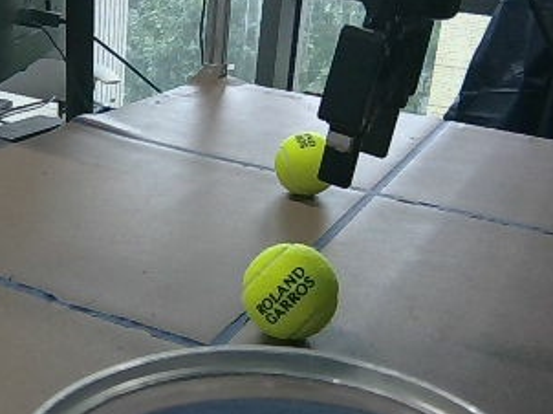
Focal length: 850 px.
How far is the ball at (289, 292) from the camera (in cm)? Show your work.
Actual size: about 6.6 cm
Edge pixels: (242, 292), (337, 292)
Size in pixels = 337 - 242 = 95 px
Distance from the camera = focal length * actual size / size in pixels = 850 * 6.6 / 95 = 59.1 cm
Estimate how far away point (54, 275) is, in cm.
67.8
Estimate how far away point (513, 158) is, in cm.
111.0
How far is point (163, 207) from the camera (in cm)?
83.9
